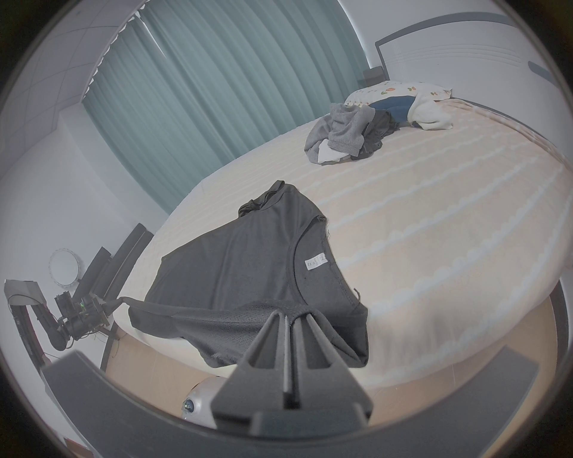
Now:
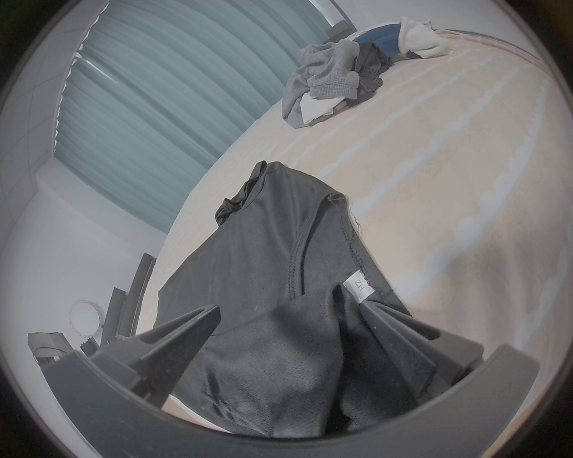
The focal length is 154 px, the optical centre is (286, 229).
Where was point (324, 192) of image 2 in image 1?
[316, 213]
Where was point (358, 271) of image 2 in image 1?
[322, 253]
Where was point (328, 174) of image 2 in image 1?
[322, 204]
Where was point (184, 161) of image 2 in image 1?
[204, 150]
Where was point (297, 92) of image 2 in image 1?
[320, 136]
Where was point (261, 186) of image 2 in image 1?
[279, 199]
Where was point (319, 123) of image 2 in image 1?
[328, 165]
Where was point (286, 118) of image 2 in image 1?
[306, 151]
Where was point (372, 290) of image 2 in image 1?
[326, 260]
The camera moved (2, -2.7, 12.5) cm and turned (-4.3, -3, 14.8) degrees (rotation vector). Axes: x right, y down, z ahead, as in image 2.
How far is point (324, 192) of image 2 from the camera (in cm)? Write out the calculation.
In image 1: (316, 213)
Lens distortion: small
Without the rotation = (316, 213) rotated by (4.3, 3, -14.8) degrees = (318, 193)
Parallax in x = 318 - 324 = -6 px, too small to triangulate
Depth ≈ 15.6 cm
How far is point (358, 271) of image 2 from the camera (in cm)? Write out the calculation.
In image 1: (322, 253)
Lens distortion: too large to triangulate
Depth ≈ 10.5 cm
